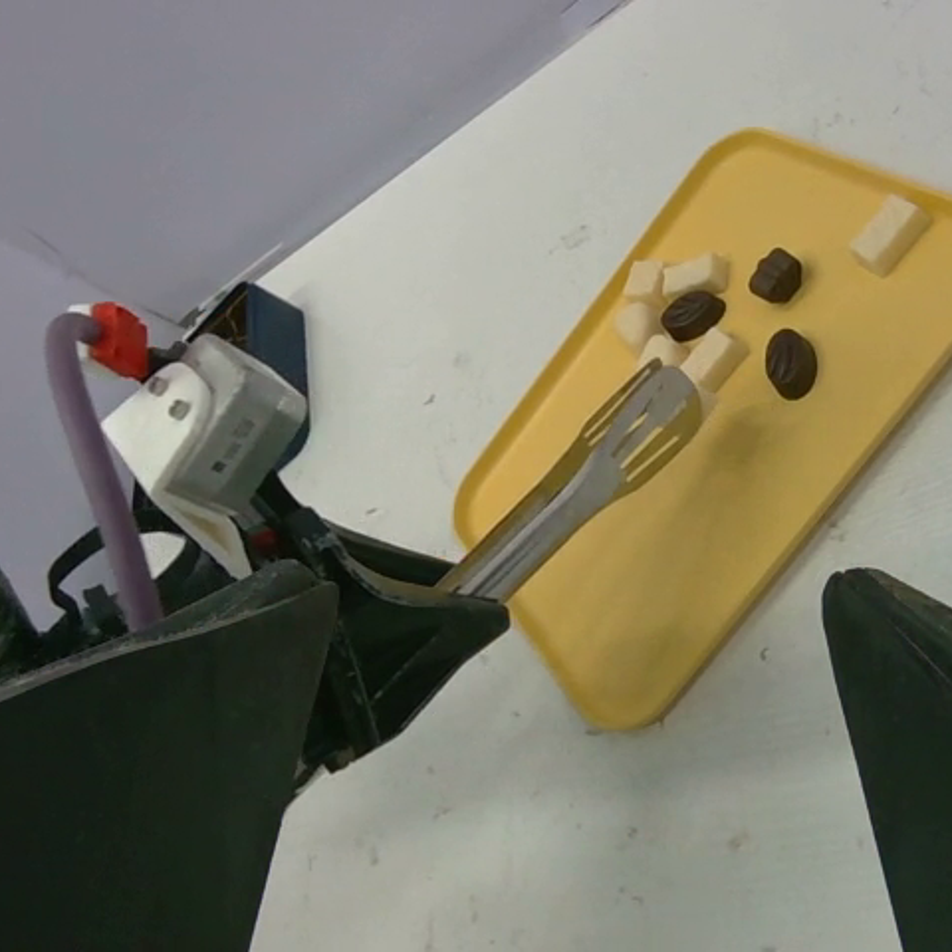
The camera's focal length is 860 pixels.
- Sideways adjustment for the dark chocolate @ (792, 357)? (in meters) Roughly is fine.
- Right: 0.10 m
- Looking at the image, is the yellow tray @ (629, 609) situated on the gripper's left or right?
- Right
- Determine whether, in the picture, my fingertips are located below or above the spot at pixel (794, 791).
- Above
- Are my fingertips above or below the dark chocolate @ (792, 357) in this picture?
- Below
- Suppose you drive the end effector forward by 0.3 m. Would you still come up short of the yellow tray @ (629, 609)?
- No
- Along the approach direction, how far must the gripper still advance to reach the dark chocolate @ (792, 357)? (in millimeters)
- 233 mm
